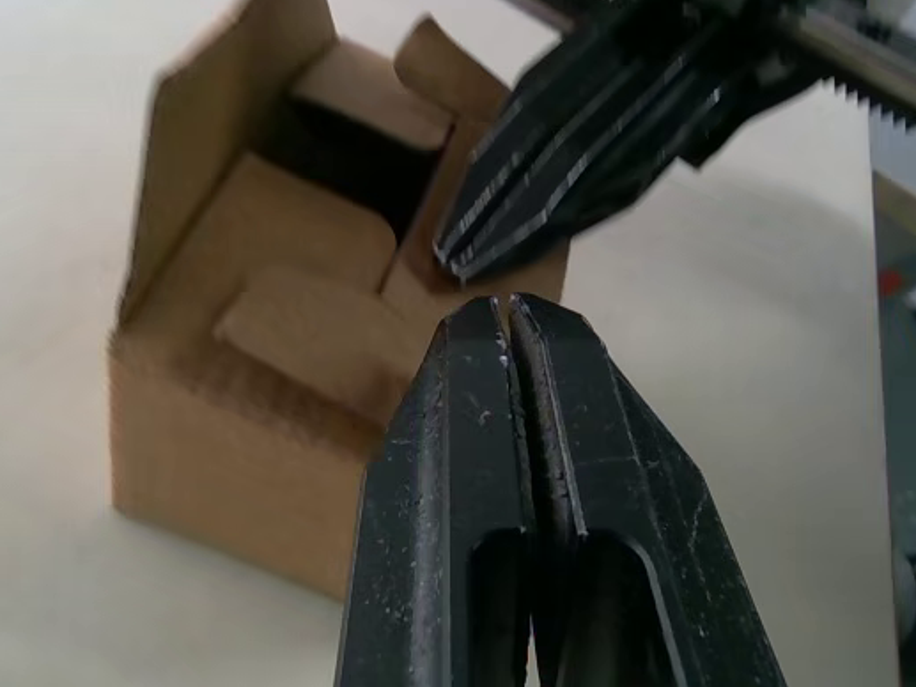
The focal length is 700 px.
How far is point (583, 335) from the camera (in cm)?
7.4
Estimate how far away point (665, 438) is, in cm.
6.5
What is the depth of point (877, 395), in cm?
25.9
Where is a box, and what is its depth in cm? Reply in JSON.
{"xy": [286, 294], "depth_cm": 10.9}
